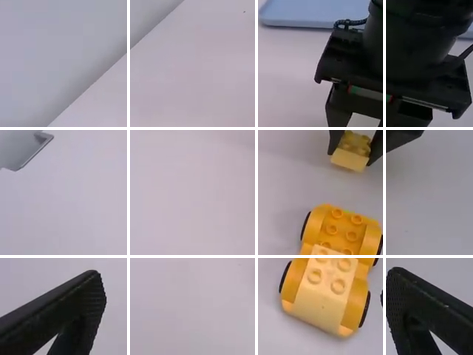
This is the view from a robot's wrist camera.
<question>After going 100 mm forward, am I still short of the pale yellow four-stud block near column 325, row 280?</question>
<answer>no</answer>
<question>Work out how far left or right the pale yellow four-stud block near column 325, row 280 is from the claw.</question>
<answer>right by 55 mm</answer>
